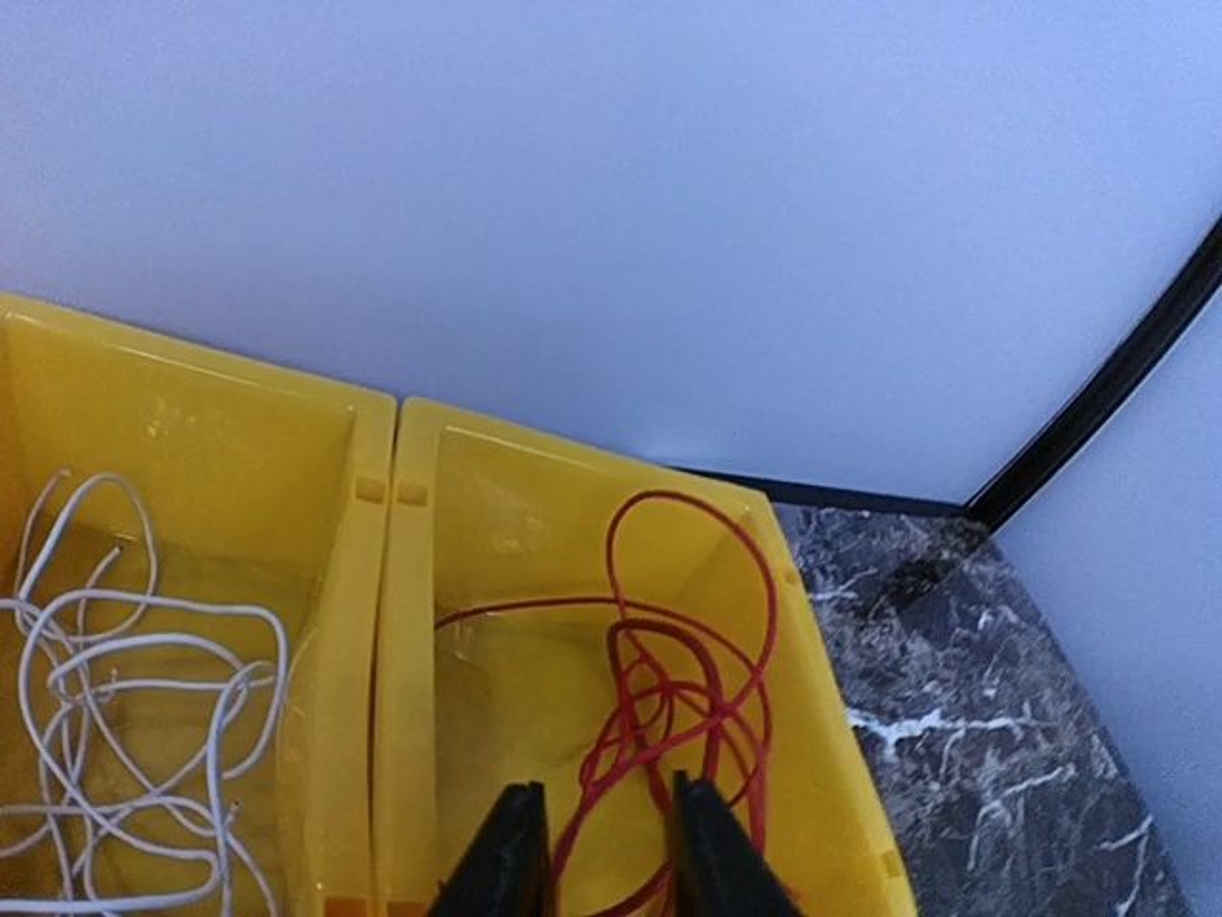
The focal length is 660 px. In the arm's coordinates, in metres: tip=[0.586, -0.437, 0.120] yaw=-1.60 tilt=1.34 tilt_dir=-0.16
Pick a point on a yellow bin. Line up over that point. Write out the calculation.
Yellow bin: pixel (503, 507)
Where the gripper would land: (447, 905)
Error right in the picture ≈ -0.015 m (measured in the arm's xy plane; from this camera angle, the point appears right of the landing spot)
Error up in the picture ≈ 0.093 m
Picture right, in the arm's axes = (cos(yaw), sin(yaw)) = (cos(-1.60), sin(-1.60)) = (-0.029, -1.000)
Picture up, in the arm's axes = (-sin(yaw), cos(yaw)) = (1.000, -0.029)
Move = error right * picture right + error up * picture up = -0.015 * (-0.029, -1.000) + 0.093 * (1.000, -0.029) = (0.093, 0.012) m
Target = tip + move = (0.586, -0.437) + (0.093, 0.012) = (0.679, -0.425) m
Length of the move = sqrt(0.093^2 + 0.012^2) = 0.094 m
Lined up before the move (within 0.02 m)? 0.094 >= 0.02, so no
